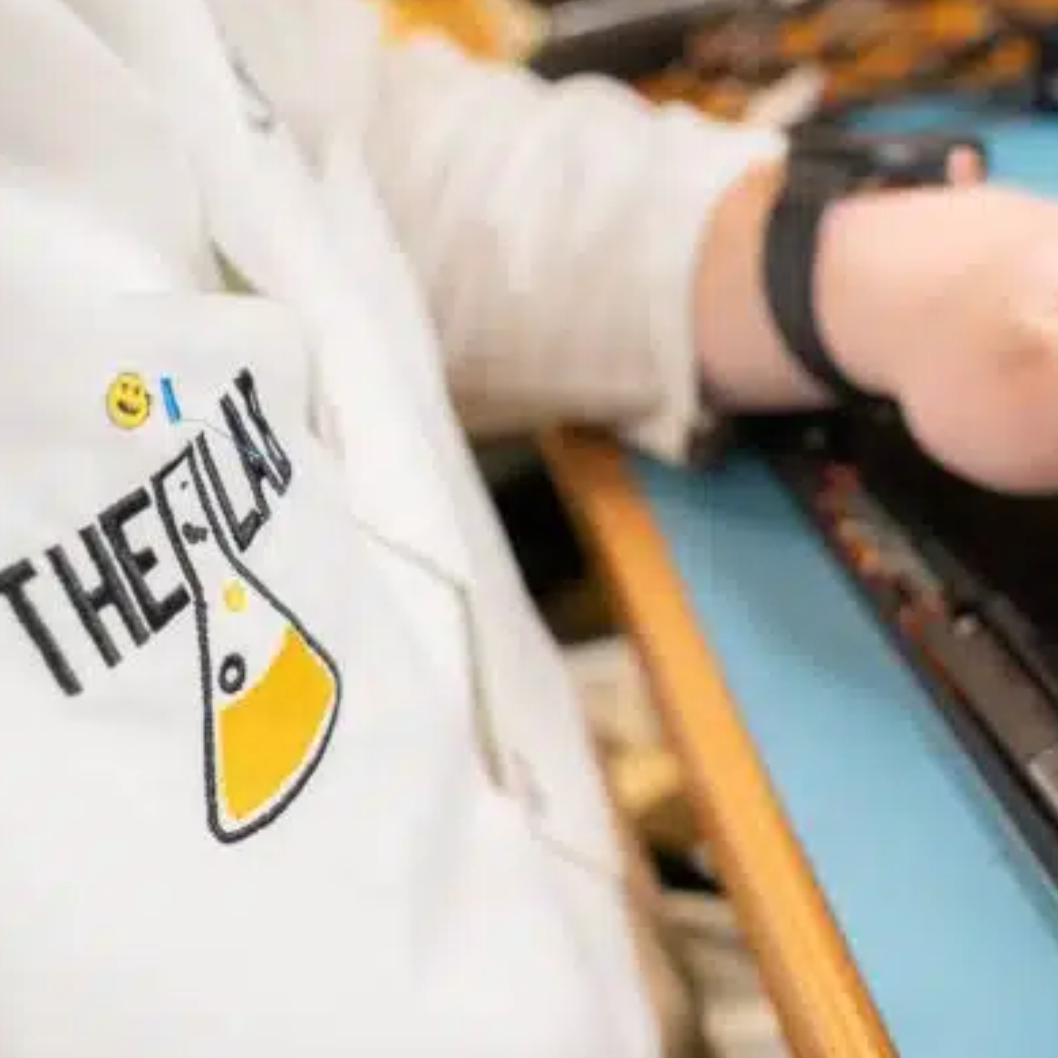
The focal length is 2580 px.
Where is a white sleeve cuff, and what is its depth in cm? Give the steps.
Location: (681, 265)
Edges: (656, 458), (711, 123)
Size in pixels = √((711 − 656)² + (458 − 123)²) = 339 px
Physical size ≈ 12.4 cm
Distance = focal length × physical size / size in pixels = 2580 × 12.4 / 339 = 94.4 cm
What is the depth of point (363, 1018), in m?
0.65
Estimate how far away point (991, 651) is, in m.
0.79
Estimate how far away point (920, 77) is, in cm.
122.0
